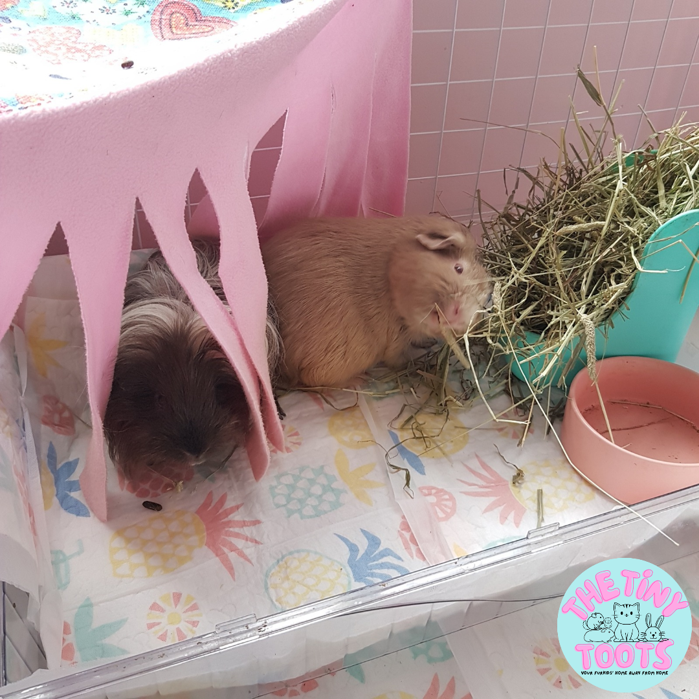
distance from the tan guinea pig at (369, 293) to the grey long-haired guinea pig at (173, 377) is roughly 198 mm
distance from the surface at (278, 34) to the surface at (59, 185) is roughly 174 mm
distance from the surface at (673, 37) to the surface at (136, 117) is roughly 689 mm
The depth of the tan guinea pig at (369, 293) is 874 mm.
The distance between the lens and the grey long-haired guinea pig at (173, 377) is 768 mm.
The surface at (278, 34) has a depth from the camera of 660 mm.
